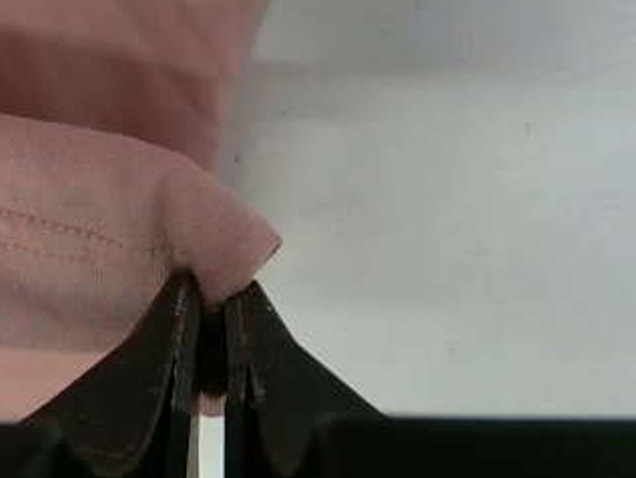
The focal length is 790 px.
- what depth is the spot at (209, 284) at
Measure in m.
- 0.141 m
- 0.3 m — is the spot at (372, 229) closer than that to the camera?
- yes
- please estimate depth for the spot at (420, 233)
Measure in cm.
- 22.3 cm
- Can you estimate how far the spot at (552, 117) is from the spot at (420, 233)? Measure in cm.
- 4.6 cm
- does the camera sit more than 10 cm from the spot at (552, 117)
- yes
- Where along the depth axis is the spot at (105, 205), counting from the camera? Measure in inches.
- 5.5 in
